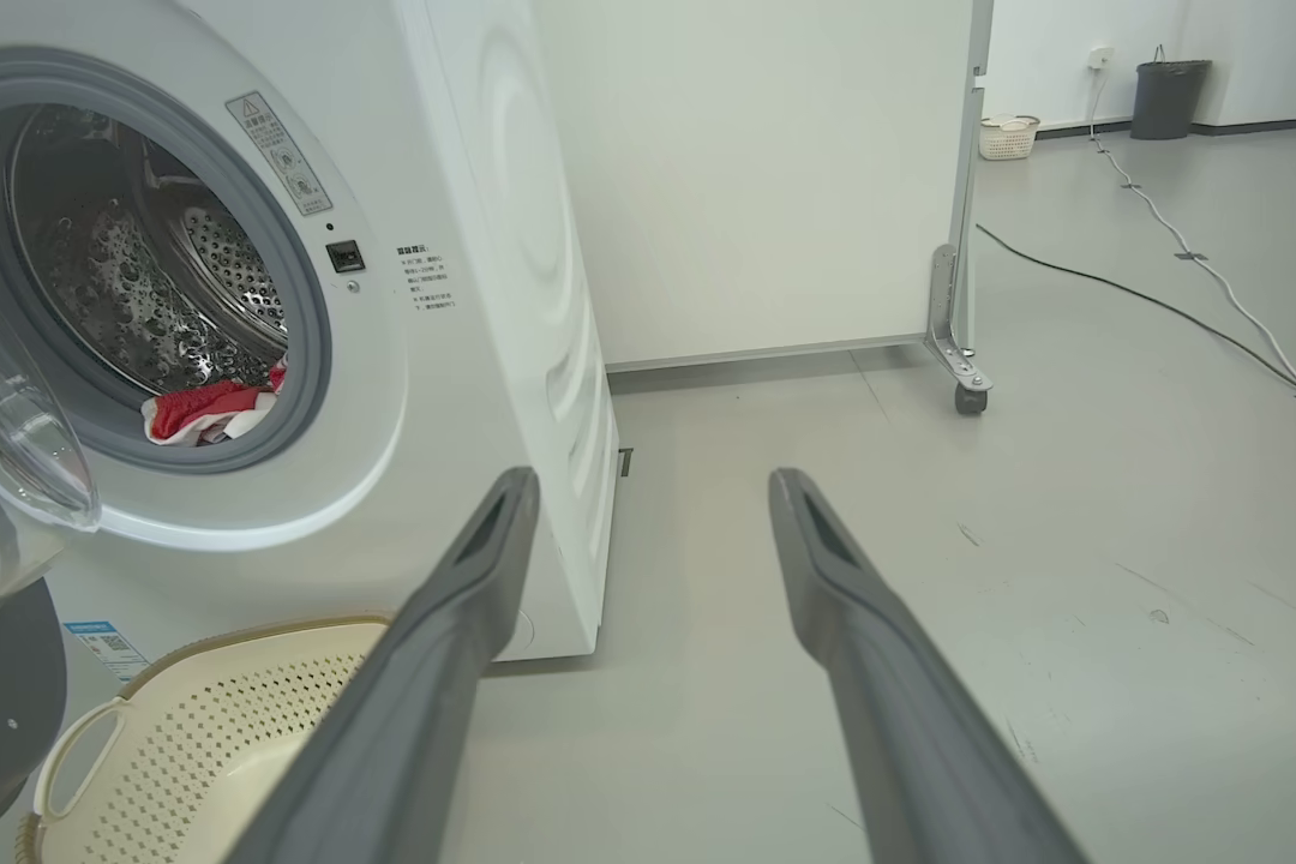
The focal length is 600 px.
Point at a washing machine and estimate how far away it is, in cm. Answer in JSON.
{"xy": [238, 184], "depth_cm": 40.1}
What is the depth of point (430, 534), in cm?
55.9
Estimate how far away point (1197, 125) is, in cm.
233.7
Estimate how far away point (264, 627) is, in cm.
59.8
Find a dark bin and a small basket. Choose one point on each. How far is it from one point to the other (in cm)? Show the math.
Dark bin: pixel (1171, 82), depth ≈ 221.1 cm
Small basket: pixel (1006, 142), depth ≈ 245.5 cm
Gap in the image plane ≈ 56.2 cm
Depth gap = 245.5 - 221.1 = 24.4 cm
Total distance = √(gap in the image plane² + depth gap²) = √(56.2² + 24.4²) = 61.3 cm
